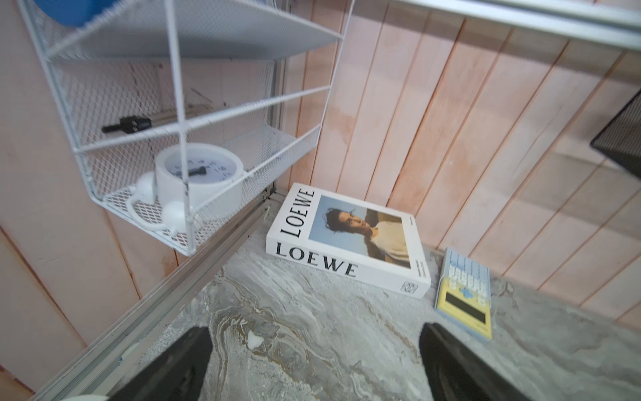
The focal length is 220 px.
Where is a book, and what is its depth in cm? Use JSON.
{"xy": [346, 242], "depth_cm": 36.7}
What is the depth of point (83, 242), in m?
0.237
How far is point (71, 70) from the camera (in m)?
0.168
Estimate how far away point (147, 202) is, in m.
0.223
